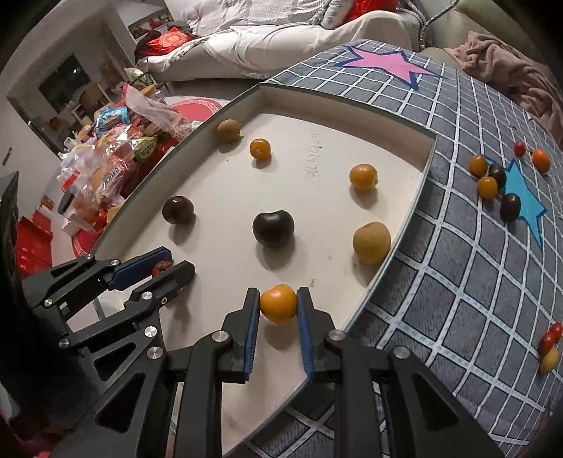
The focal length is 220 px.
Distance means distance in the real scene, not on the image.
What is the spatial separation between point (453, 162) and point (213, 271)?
0.815ft

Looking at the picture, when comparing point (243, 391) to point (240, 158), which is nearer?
point (243, 391)

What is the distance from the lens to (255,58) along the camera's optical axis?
0.910 metres

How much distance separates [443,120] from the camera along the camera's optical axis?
0.586 ft

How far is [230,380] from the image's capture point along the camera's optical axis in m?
0.065

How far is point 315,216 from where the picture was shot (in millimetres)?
157

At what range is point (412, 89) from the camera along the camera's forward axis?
0.214 meters

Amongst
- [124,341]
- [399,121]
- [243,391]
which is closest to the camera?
[124,341]

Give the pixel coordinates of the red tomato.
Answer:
(161, 268)

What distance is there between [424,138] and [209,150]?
21.5cm

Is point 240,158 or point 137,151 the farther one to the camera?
point 137,151

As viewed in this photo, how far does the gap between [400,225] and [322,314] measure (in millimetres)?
94

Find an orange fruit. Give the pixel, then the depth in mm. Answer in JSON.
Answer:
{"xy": [279, 304], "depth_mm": 109}

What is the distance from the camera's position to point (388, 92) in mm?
217

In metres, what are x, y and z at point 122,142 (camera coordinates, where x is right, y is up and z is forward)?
(-0.425, 0.272, 0.443)

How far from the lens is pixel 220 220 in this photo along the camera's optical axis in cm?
17.3

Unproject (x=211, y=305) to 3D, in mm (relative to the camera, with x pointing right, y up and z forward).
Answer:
(-46, -46, 145)

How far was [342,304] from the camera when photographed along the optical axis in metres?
0.128

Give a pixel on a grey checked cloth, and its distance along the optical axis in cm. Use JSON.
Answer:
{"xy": [457, 247], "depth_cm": 12.3}

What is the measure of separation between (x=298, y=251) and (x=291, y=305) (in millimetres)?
47
